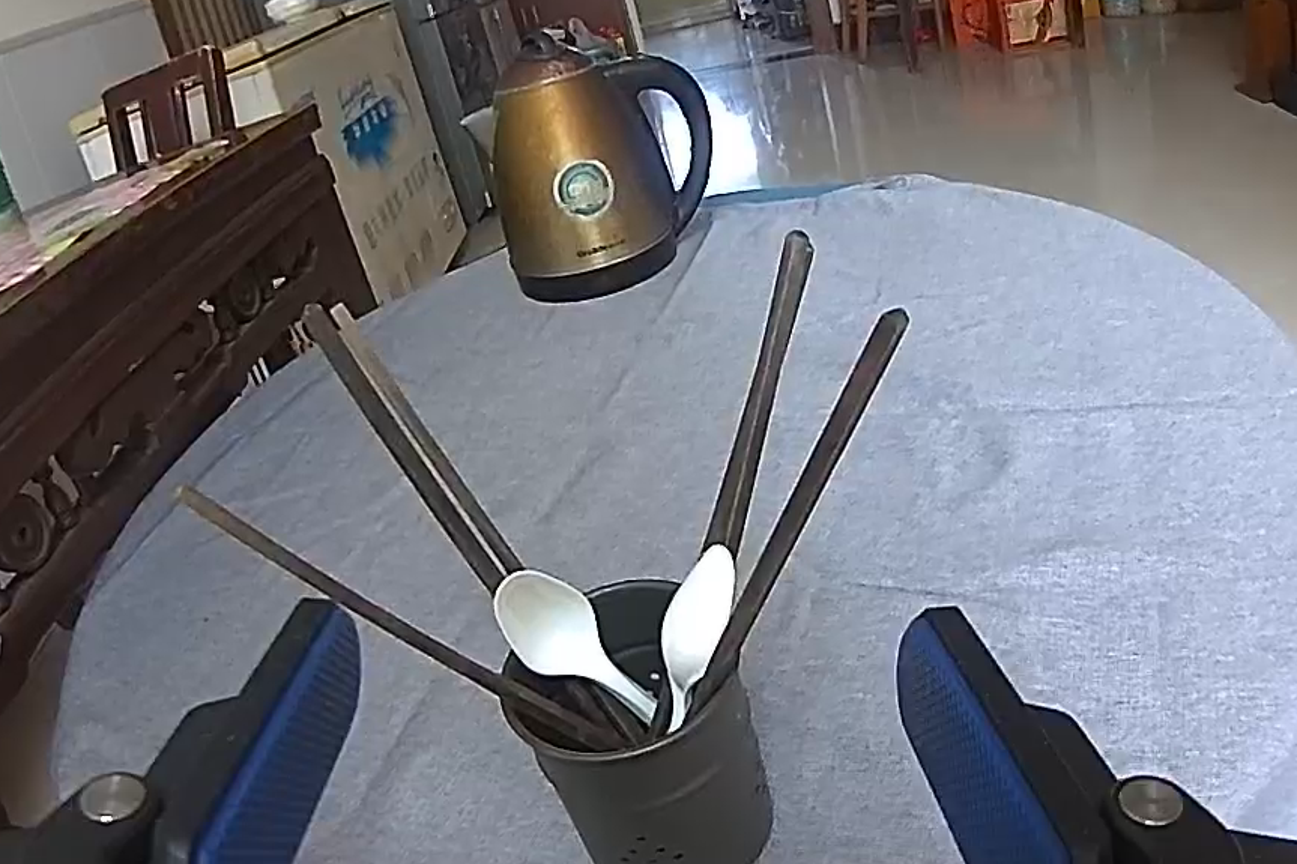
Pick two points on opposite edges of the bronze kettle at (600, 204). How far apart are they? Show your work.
Real span: about 20.8 cm
Edge pixels: (598, 295), (605, 65)
Span in pixels = sqrt((605 - 598)^2 + (295 - 65)^2) = 230 px
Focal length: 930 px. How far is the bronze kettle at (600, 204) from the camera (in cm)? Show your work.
Depth = focal length * real span / span in pixels = 930 * 20.8 / 230 = 84.1 cm
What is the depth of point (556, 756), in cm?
26.8
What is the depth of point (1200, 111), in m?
2.62
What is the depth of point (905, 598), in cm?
42.1
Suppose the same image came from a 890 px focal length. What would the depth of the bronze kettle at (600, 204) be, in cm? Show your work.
Depth = focal length * real span / span in pixels = 890 * 20.8 / 230 = 80.5 cm
